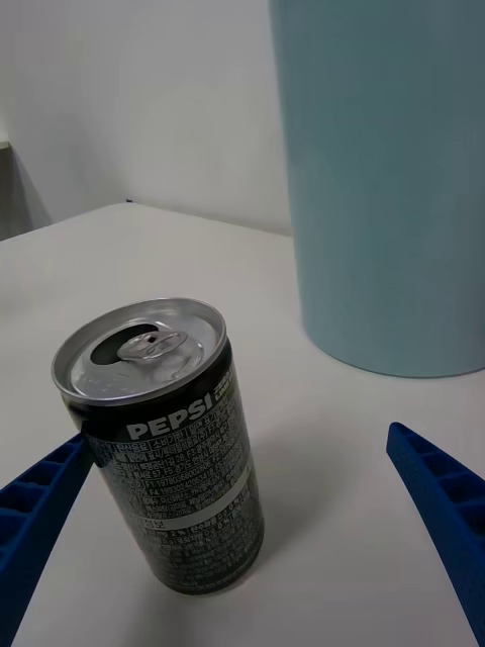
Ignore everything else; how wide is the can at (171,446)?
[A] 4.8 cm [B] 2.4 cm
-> [A]
